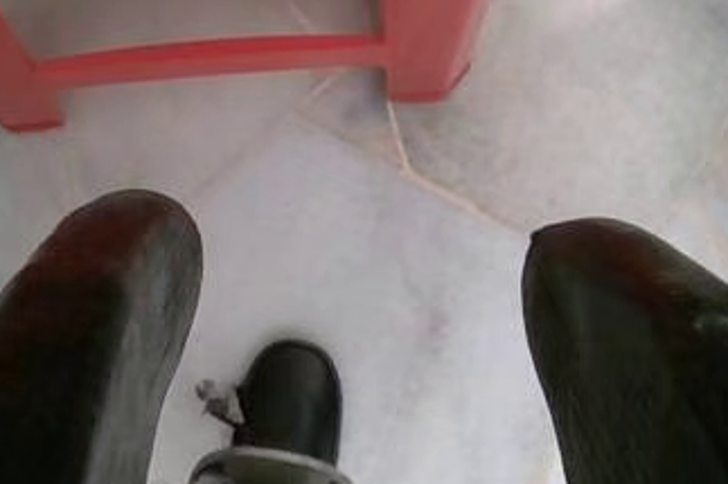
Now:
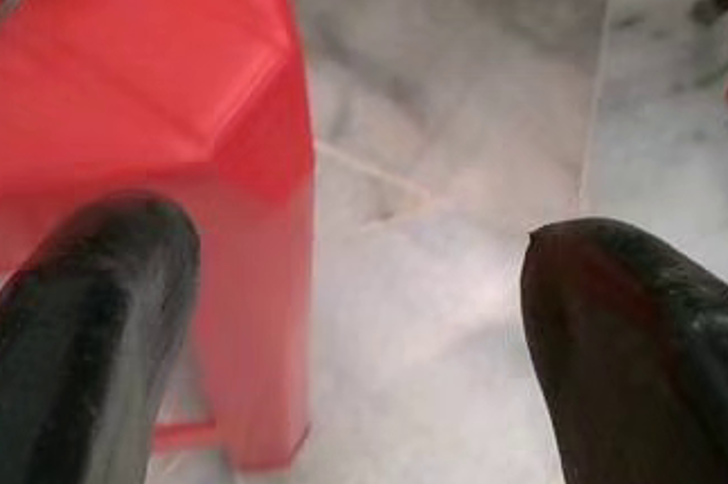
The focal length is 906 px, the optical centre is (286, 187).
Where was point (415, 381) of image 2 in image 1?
[593, 27]
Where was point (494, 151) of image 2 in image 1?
out of view
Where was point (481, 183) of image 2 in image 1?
out of view
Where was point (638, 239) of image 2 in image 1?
on the gripper
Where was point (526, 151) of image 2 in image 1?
out of view
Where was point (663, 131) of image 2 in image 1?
out of view
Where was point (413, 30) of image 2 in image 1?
out of view
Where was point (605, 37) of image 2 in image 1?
out of view
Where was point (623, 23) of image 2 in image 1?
out of view
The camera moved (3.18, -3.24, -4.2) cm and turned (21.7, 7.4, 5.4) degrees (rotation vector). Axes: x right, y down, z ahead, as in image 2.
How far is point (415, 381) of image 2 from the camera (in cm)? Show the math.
Match in image 1: (593, 27)
Lens distortion: small
Without the rotation = (593, 27) rotated by (-21.7, -7.4, -5.4) degrees = (467, 352)
Shift in x = 467 - 415 = 52 px
Pixels from centre = 467 - 286 = 181 px
Depth = (focal length · move right - pixels from centre · move ahead) / shift = (906 · 3.18 - 181 · (-4.2)) / 52 = (2881.08 - (-760.2)) / 52 = 3641.28 / 52 = 70.0 cm
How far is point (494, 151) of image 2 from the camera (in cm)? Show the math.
Match in image 1: out of view, so can't triangulate
Depth ≈ 80.5 cm
